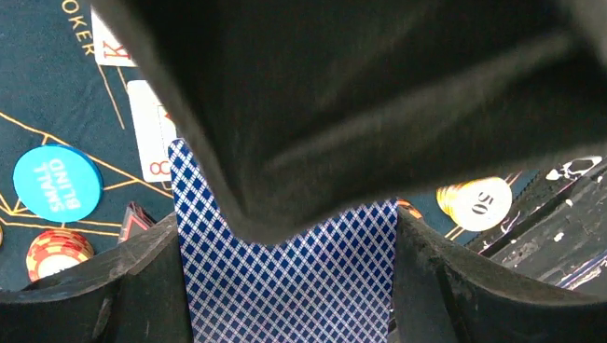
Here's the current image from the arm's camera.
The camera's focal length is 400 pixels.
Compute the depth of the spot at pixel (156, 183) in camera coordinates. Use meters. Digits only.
0.252

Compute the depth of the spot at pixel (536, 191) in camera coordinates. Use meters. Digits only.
0.286

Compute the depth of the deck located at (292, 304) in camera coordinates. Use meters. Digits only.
0.120

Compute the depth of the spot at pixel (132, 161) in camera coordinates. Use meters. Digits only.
0.246

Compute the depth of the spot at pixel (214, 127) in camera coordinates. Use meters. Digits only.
0.060

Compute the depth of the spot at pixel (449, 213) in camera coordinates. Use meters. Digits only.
0.270

